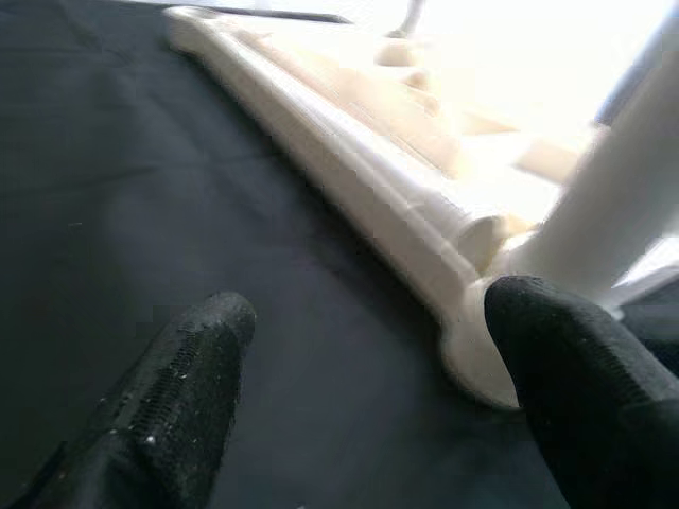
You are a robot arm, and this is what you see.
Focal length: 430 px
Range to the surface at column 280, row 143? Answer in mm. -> Estimated at 360 mm.
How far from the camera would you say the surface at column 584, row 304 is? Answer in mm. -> Depth: 77 mm.
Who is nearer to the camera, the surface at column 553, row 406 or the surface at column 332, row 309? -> The surface at column 553, row 406, by the look of it.
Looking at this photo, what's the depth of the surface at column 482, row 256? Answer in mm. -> Its depth is about 232 mm.
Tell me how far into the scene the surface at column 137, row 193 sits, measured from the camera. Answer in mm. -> It's roughly 267 mm from the lens.
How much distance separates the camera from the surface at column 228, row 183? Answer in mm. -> The depth is 302 mm.
